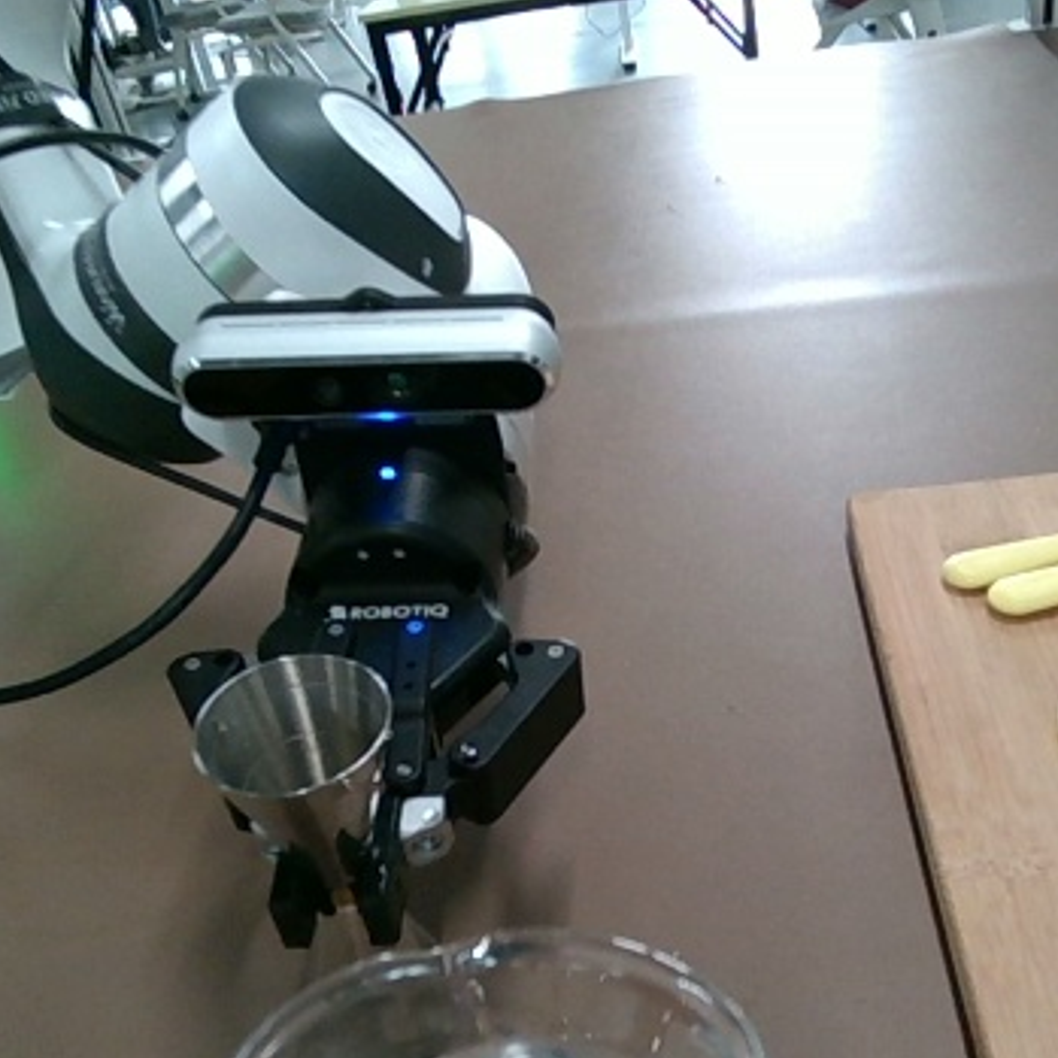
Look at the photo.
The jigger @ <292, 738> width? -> 4.6 cm.
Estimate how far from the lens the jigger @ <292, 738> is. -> 29.8 cm.
